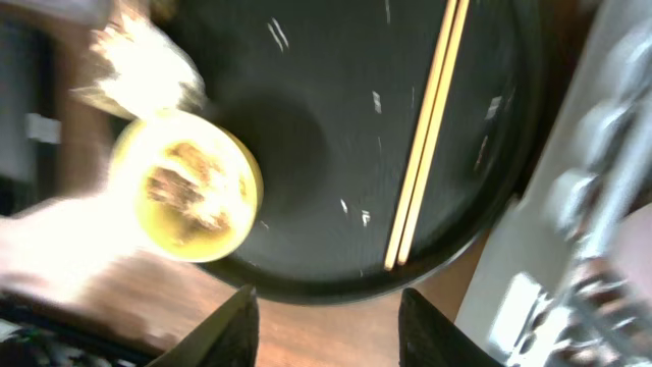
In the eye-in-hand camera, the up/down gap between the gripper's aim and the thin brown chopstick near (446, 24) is 8 cm up.
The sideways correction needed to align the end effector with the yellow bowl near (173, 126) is 13 cm to the left.
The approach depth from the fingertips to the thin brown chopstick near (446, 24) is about 23 cm.
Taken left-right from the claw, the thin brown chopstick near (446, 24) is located 10 cm to the right.
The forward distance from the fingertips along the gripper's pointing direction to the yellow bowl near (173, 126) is 22 cm.
